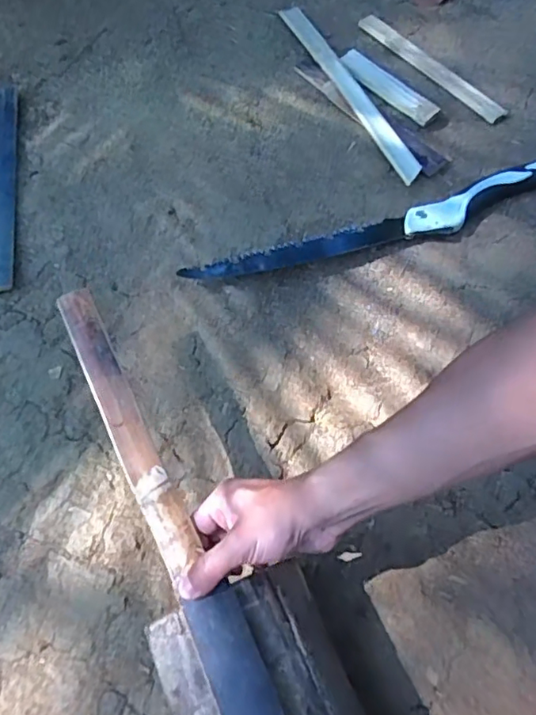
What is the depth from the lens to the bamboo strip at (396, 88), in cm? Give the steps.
Edges: (343, 55), (433, 120)
Real size across the line of sight ≈ 16.6 cm
Size in pixels = √((433 − 343)² + (120 − 55)²) = 111 px
Focal length ≈ 560 px
Depth = focal length × real size ÷ size in pixels = 560 × 16.6 ÷ 111 = 83.7 cm
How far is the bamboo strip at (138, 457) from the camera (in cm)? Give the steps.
Edges: (67, 293), (189, 570)
Real size across the line of sight ≈ 27.1 cm
Size in pixels = √((189 − 67)² + (570 − 293)²) = 303 px
Depth = focal length × real size ÷ size in pixels = 560 × 27.1 ÷ 303 = 50.1 cm
